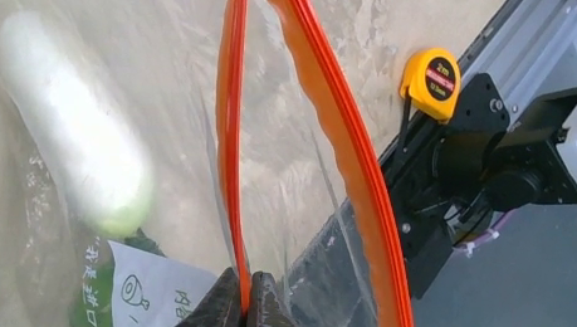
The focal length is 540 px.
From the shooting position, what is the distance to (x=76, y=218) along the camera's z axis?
0.334 metres

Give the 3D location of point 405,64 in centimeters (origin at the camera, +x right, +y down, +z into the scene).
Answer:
(10.7, -9.0, 50.3)

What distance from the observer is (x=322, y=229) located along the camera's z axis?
43.8 centimetres

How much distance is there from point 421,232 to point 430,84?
13.6 cm

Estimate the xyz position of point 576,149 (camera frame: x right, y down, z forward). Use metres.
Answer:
(0.202, -0.010, 0.383)

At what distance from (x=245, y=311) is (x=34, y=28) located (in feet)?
0.846

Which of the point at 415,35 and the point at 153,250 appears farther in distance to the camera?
the point at 415,35

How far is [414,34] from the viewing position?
20.00 inches

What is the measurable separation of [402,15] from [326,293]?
25.7 cm

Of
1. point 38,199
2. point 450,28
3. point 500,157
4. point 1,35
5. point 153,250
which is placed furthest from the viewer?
point 450,28

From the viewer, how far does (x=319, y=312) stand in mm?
442

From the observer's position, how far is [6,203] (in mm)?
319

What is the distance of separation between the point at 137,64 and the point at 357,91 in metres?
0.197

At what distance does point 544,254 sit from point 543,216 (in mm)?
47

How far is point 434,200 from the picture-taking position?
1.676 feet

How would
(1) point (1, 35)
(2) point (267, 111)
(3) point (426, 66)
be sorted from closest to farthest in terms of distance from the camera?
(1) point (1, 35) → (2) point (267, 111) → (3) point (426, 66)

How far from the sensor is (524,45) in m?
0.596

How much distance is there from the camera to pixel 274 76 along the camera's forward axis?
0.401 m

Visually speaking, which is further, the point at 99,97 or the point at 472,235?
the point at 472,235

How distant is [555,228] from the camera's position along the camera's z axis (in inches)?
25.59

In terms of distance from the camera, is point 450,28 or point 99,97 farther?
point 450,28

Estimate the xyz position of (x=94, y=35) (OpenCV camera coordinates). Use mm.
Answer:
(-120, -79, 336)
